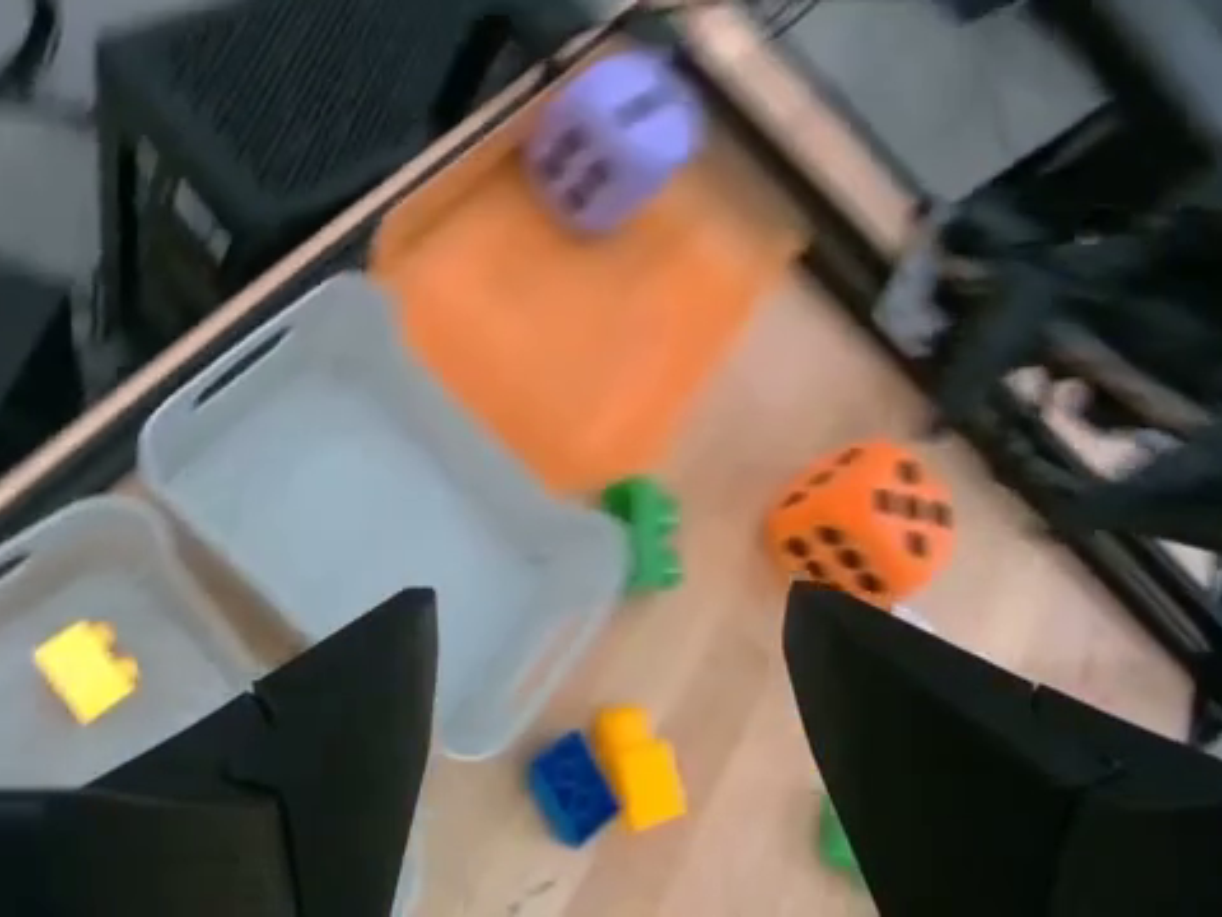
### Someone told to hand over the right one of the yellow plastic block at (92, 676) and the purple die at (622, 118), as seen in this photo, gives the yellow plastic block at (92, 676). Was that wrong?
yes

### If the aim is to nudge the yellow plastic block at (92, 676) so it ends up nearer the purple die at (622, 118), should the gripper contact the yellow plastic block at (92, 676) on its right or left side from the camera's perspective?
left

### Suppose a radar at the camera lens pinged once. Would the echo off the yellow plastic block at (92, 676) arrive before the echo off the purple die at (622, 118)?
yes

### If someone denied that the purple die at (622, 118) is nearer the camera than the yellow plastic block at (92, 676), would they be wrong or right?
right

